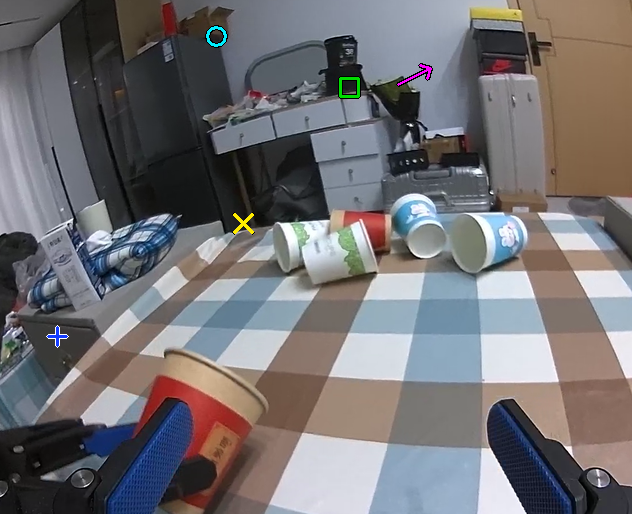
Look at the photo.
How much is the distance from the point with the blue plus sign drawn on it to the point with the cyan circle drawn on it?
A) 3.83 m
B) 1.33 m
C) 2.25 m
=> C)
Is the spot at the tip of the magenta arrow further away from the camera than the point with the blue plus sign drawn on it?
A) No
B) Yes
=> B)
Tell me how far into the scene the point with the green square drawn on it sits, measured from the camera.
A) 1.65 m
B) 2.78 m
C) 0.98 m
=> A)
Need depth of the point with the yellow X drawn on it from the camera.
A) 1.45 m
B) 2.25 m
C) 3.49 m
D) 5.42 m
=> B)
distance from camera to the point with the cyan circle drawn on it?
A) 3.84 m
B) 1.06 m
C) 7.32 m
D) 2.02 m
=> D)
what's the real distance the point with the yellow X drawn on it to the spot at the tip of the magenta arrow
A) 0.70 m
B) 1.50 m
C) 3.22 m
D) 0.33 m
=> B)
